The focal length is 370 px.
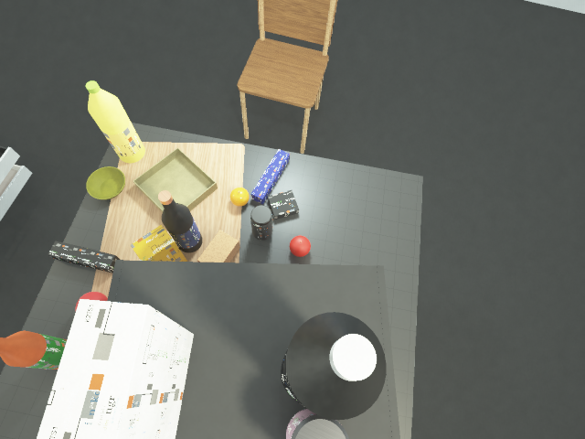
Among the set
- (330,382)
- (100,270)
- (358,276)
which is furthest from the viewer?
(100,270)

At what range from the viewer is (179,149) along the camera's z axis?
1238mm

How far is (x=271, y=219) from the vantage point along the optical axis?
1.070 metres

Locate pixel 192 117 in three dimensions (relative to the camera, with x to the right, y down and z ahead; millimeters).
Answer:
(-673, -685, 2494)

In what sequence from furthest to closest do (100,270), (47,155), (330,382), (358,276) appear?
(47,155), (100,270), (358,276), (330,382)

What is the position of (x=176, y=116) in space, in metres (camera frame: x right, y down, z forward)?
(-0.777, -0.691, 2.491)

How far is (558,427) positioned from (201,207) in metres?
2.034

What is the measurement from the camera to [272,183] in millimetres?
1211

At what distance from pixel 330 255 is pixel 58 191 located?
1.878 metres

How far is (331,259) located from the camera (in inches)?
45.20

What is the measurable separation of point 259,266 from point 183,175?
0.748 metres

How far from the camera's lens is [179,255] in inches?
41.45

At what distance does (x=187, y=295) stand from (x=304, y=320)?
18.4 cm

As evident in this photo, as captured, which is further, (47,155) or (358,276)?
(47,155)

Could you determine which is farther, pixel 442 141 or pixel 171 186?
pixel 442 141

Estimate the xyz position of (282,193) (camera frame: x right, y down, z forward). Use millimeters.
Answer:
(-31, -84, 1202)

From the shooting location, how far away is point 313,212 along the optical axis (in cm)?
121.0

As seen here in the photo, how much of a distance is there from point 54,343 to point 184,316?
0.564m

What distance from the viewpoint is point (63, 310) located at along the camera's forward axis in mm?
1047

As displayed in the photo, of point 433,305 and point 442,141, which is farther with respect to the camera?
point 442,141

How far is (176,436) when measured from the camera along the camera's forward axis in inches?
19.51

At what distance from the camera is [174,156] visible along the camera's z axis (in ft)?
4.116

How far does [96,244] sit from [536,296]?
2.235m
